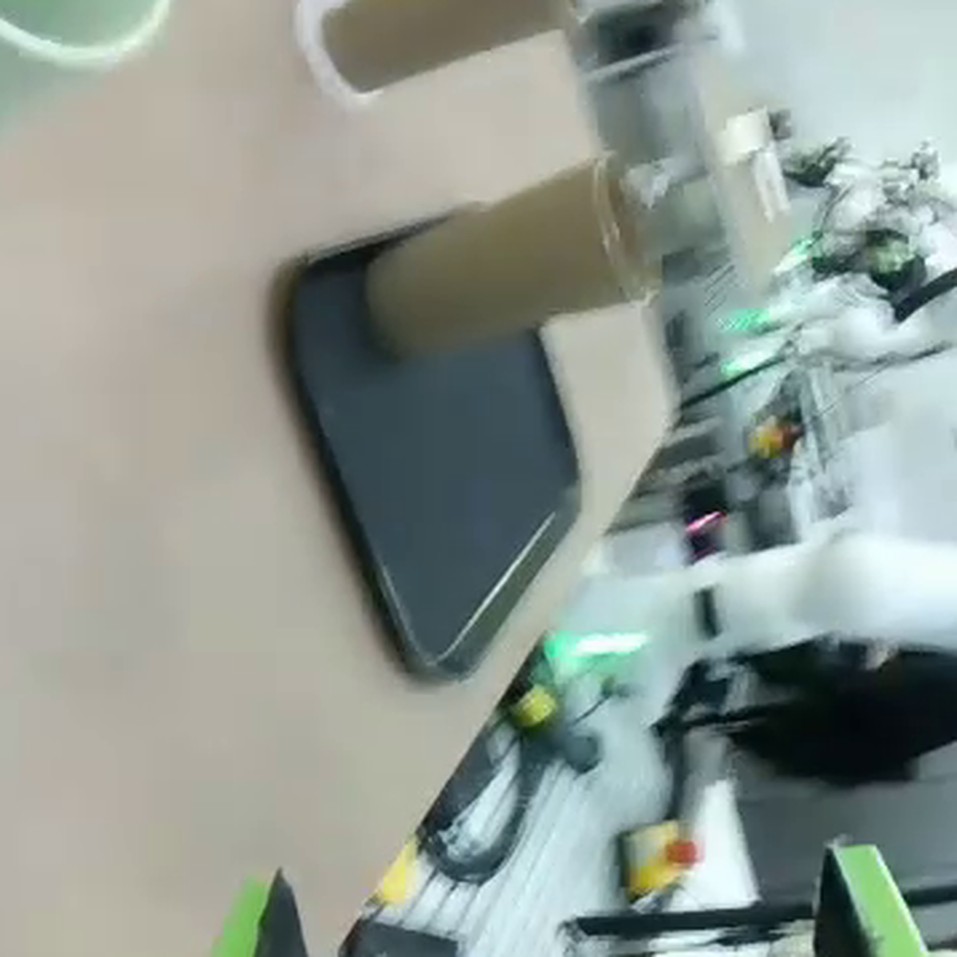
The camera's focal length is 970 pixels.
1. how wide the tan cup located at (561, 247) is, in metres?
0.072 m
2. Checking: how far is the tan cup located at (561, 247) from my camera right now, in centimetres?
50.5 cm
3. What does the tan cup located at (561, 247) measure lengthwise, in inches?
6.8 in
